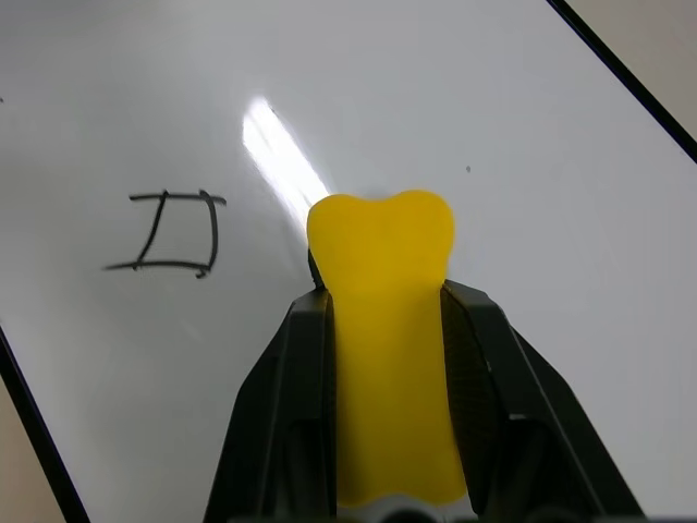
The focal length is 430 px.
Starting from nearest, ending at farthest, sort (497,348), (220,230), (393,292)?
(497,348) → (393,292) → (220,230)

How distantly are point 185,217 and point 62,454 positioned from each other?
0.07m

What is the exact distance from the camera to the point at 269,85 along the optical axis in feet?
0.46

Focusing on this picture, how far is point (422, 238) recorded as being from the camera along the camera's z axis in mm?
97

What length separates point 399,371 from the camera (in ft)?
0.29

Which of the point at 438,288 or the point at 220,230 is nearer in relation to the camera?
the point at 438,288

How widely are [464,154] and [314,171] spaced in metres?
0.05

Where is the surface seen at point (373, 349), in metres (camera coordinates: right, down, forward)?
(0.006, 0.018, 0.089)

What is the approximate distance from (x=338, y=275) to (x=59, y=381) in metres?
0.09

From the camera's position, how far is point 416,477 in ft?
0.28

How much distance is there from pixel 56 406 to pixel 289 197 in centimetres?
8.7

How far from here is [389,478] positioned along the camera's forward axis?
0.08 metres

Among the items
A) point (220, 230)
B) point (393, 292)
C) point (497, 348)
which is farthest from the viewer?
point (220, 230)

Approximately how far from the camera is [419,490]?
0.08 meters

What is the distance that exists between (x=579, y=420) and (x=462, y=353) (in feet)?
0.07

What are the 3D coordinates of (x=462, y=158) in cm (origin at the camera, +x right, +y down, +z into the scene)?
(3.8, -3.3, 13.8)

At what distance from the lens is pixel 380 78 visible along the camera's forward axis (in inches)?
5.62

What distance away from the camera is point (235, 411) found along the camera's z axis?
64mm

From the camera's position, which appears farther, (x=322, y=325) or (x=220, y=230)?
(x=220, y=230)

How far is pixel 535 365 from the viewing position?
68 mm

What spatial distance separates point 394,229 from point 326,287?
0.02m

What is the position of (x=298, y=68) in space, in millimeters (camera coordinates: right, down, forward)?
(-15, -64, 142)
